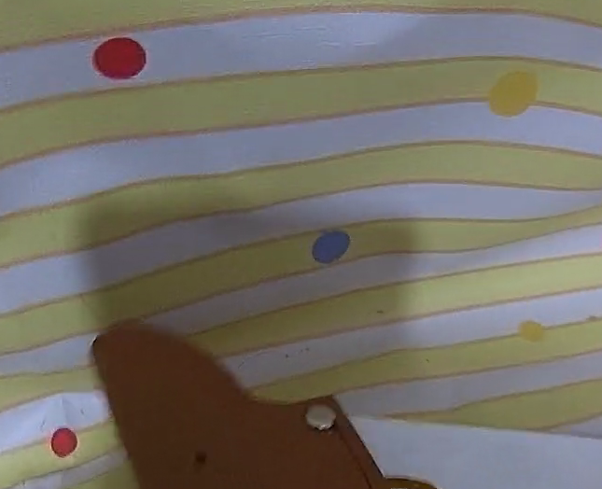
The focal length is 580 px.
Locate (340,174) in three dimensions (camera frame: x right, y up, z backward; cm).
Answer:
(1.0, 1.8, -14.4)

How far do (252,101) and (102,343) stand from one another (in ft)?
0.226

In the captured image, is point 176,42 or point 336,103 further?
point 336,103

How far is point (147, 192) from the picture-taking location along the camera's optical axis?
128mm

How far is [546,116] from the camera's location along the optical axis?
0.147m

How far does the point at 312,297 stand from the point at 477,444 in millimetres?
65

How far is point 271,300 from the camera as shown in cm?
16.6

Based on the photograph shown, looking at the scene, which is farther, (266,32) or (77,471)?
(77,471)

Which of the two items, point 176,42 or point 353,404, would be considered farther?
point 353,404

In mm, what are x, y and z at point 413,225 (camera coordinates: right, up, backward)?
(32, 6, -165)

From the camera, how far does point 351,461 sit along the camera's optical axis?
11.5 centimetres

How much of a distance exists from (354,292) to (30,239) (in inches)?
3.75

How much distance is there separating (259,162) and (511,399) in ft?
0.322

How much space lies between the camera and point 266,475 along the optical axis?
11.2 centimetres

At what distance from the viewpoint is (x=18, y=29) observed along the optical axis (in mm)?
92

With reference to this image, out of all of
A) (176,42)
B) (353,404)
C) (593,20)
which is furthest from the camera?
(353,404)

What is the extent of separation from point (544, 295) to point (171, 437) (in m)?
0.135

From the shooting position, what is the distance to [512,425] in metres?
0.151

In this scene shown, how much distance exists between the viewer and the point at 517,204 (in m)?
0.169

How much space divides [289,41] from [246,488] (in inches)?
3.63

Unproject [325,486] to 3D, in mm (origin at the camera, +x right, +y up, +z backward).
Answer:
(5, -50, -111)

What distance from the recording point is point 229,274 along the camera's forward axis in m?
0.156

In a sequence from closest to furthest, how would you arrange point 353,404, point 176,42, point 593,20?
point 176,42, point 593,20, point 353,404
